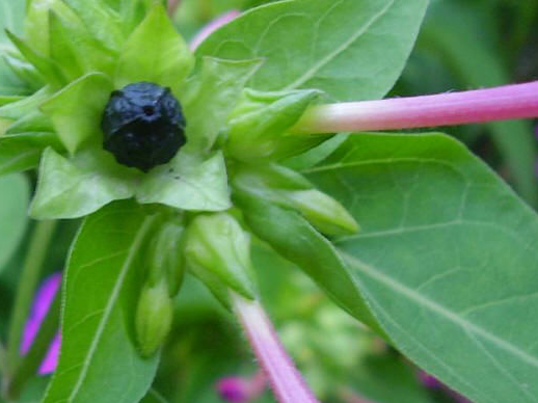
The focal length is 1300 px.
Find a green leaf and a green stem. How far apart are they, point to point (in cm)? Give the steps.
Green leaf: at (87, 354), depth ≈ 10.7 cm
Green stem: at (28, 286), depth ≈ 14.4 cm
Difference in the image plane ≈ 0.9 cm
Depth difference = 14.4 - 10.7 = 3.7 cm
Total distance = √(difference in the image plane² + depth difference²) = √(0.9² + 3.7²) = 3.8 cm
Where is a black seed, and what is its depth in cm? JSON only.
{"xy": [142, 126], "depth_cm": 10.7}
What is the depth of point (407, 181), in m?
0.12
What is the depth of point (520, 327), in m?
0.12
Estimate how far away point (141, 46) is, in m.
0.11
